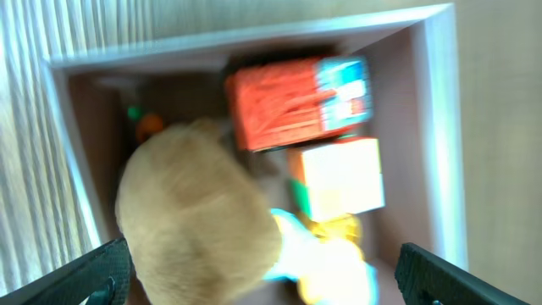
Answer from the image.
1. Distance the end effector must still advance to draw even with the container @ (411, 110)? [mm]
About 99 millimeters.
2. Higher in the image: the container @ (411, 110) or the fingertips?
The container @ (411, 110).
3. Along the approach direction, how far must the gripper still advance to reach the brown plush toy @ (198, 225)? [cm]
About 3.0 centimeters.
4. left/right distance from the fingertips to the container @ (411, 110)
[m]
Right: 0.091 meters.
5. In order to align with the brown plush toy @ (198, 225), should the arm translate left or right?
Left.
